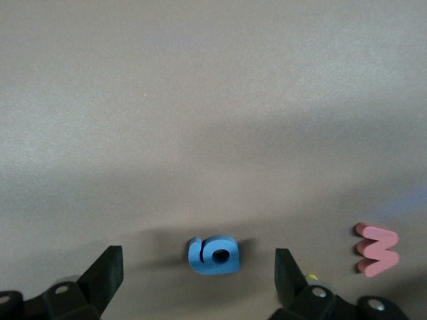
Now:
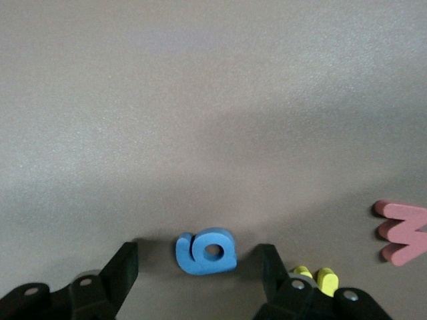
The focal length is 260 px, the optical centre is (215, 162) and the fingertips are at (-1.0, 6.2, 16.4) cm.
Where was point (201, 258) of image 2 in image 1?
[210, 260]
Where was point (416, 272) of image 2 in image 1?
[382, 282]
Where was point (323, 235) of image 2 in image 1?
[312, 248]
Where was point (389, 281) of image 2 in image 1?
[361, 289]
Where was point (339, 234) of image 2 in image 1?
[325, 247]
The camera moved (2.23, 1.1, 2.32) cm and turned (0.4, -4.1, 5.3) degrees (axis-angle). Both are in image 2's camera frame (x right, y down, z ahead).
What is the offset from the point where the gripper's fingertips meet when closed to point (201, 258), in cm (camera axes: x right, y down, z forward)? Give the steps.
Match in image 1: (210, 260)
Lens distortion: small
With the camera's turn undone = (210, 260) rotated by (-0.4, 4.1, -5.3) degrees = (238, 261)
Disparity in x = 238 - 201 = 37 px
Pixels from centre = 238 - 215 = 23 px
Depth = (focal length × move right - pixels from centre × move ahead) / disparity = (260 × 2.23 - 23 × 2.32) / 37 = (579.8 - 53.36) / 37 = 526.44 / 37 = 14.2 cm
Right of the camera = (x - centre x) × depth / focal length = (201 - 215) × 14.2 / 260 = -0.8 cm
Down from the camera = (y - centre y) × depth / focal length = (258 - 162) × 14.2 / 260 = 5.2 cm
From the fingertips = (right, down, depth) - fingertips = (-0.8, 5.2, 14.2) - (-1.0, 6.2, 16.4) = (0.2, -1.0, -2.2) cm
Between the fingers? maybe
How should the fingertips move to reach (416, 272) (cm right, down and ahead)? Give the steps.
Match in image 1: (382, 282)
Lens distortion: small
With the camera's turn undone = (382, 282) rotated by (-0.4, 4.1, -5.3) degrees = (421, 273)
Disparity in x = 421 - 416 = 5 px, too small to triangulate
Depth by eye ≈ 14.8 cm
Right of the camera ≈ 11.6 cm
Down from the camera ≈ 6.3 cm
From the fingertips = (right, down, depth) - fingertips = (11.6, 6.3, 14.8) - (-1.0, 6.2, 16.4) = (12.6, 0.1, -1.6) cm
Between the fingers? no
